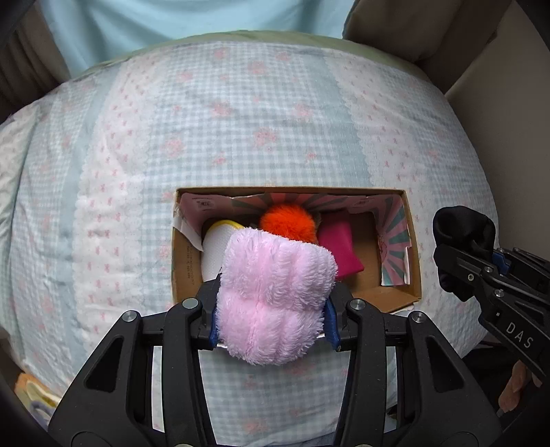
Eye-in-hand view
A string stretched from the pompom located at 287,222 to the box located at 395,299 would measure 19.3 centimetres.
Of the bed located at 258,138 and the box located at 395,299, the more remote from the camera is the bed.
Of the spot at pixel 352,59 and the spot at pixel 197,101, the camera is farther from the spot at pixel 352,59.
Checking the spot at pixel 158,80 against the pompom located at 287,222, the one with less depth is the pompom located at 287,222.
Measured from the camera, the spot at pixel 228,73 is 41.3 centimetres away.
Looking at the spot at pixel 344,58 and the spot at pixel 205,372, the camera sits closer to the spot at pixel 205,372.
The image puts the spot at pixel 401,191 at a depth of 27.3 centimetres.
